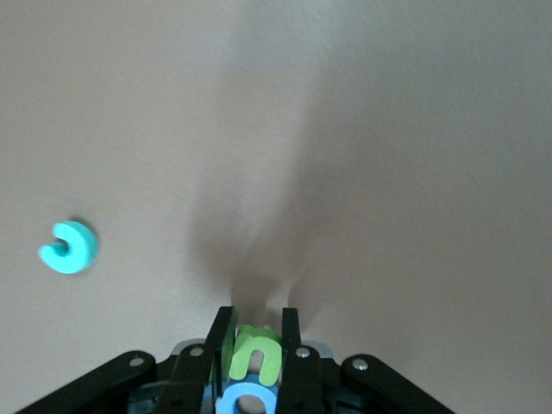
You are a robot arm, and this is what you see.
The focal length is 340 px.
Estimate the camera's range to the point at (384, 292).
160 mm

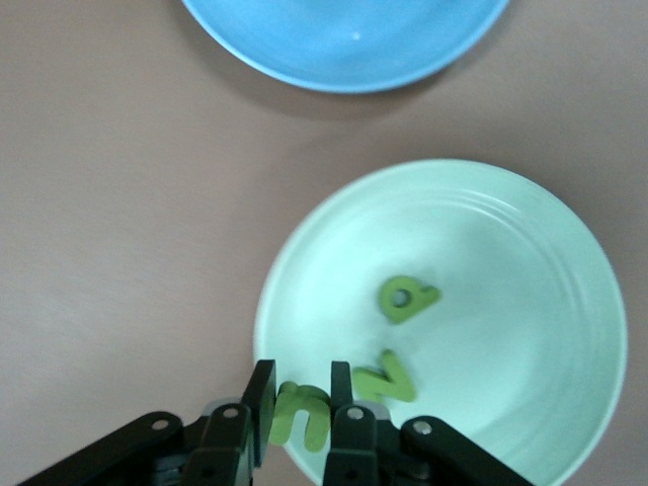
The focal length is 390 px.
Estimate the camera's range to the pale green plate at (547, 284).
228 mm

